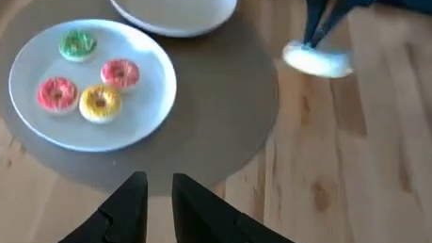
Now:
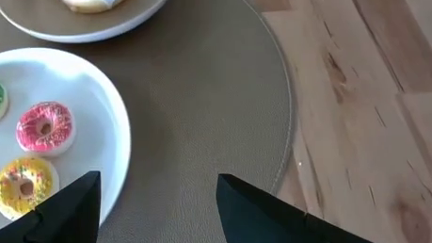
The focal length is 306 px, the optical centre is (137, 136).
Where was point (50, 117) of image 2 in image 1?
[126, 68]
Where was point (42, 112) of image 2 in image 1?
[122, 64]
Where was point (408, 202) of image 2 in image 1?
[322, 187]
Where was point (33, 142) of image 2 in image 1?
[113, 78]
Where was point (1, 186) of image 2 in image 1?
[88, 96]
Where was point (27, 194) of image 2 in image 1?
[101, 107]
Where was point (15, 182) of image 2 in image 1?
[95, 97]
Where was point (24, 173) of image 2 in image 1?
[103, 94]
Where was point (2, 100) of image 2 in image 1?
[95, 48]
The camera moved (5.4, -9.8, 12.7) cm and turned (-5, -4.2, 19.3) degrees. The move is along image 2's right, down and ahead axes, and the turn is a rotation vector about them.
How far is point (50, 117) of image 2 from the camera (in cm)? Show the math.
Match in image 1: (126, 68)
Lens distortion: small
Corrected for the turn = (126, 68) rotated by (5, 4.2, -19.3) degrees = (121, 44)
Disparity in y = 44 − 117 = -73 px
Pixels from centre = 44 − 136 = -92 px
Depth = (focal length × move down − pixels from centre × move ahead) ÷ disparity = (306 × (-9.8) − (-92) × 12.7) ÷ (-73) = (-2998.8 − (-1168.4)) ÷ (-73) = -1830.4 ÷ (-73) = 25.1 cm
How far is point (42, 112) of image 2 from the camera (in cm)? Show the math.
Match in image 1: (122, 64)
Lens distortion: small
Corrected for the turn = (122, 64) rotated by (5, 4.2, -19.3) degrees = (116, 41)
Disparity in x = 116 − 42 = 74 px
Pixels from centre = 116 − 137 = -21 px
Depth = (focal length × move right − pixels from centre × move ahead) ÷ disparity = (306 × 5.4 − (-21) × 12.7) ÷ 74 = (1652.4 − (-266.7)) ÷ 74 = 1919.1 ÷ 74 = 25.9 cm
